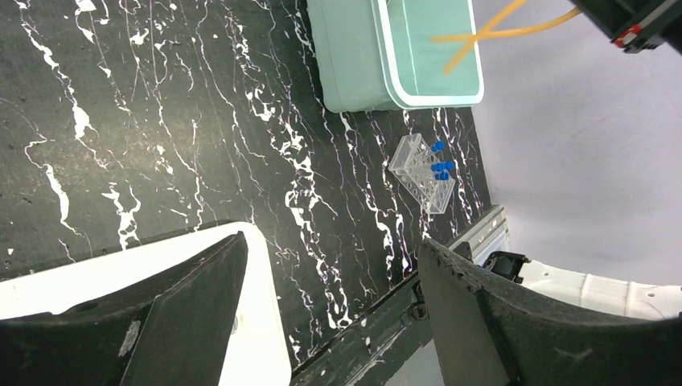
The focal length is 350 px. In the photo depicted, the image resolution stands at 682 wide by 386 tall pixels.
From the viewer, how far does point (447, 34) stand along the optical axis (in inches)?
20.28

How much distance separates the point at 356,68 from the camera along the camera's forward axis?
0.414 metres

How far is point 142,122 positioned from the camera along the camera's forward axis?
13.30 inches

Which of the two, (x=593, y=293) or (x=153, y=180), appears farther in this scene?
(x=593, y=293)

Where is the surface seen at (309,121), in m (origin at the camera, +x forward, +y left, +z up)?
(0.474, 0.035, 0.102)

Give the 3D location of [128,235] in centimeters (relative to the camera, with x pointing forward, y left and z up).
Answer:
(32.5, 19.5, -3.7)

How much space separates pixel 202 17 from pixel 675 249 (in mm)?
867

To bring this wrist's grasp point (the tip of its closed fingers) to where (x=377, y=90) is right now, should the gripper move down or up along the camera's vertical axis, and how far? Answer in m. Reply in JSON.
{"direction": "up", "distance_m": 0.138}

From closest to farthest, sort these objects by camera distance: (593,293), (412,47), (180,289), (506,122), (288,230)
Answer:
(180,289) → (288,230) → (593,293) → (412,47) → (506,122)

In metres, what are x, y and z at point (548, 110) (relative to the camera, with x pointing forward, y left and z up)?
(0.698, -0.433, 0.174)

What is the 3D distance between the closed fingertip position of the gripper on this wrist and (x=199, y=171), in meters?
0.269

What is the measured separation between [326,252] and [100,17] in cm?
36.1

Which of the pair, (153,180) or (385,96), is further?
(385,96)

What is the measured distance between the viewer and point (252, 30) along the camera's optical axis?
0.423 m

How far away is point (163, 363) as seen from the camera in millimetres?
77

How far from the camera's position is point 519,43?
696mm

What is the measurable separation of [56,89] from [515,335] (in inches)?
14.80

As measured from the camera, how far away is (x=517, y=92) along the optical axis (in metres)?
0.727

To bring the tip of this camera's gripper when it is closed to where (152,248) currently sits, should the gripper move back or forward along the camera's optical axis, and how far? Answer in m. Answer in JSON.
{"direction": "forward", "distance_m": 0.183}

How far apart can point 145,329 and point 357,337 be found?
19.31 inches

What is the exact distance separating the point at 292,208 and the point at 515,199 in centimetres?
59.6

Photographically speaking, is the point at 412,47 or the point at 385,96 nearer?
the point at 385,96

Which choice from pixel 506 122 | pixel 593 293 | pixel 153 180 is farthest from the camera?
pixel 506 122

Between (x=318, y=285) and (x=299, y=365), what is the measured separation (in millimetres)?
103

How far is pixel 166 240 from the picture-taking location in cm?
34.1

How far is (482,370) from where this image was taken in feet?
0.266

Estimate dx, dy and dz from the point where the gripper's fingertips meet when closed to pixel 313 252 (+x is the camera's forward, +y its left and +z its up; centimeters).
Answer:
(31.9, 2.7, -5.8)
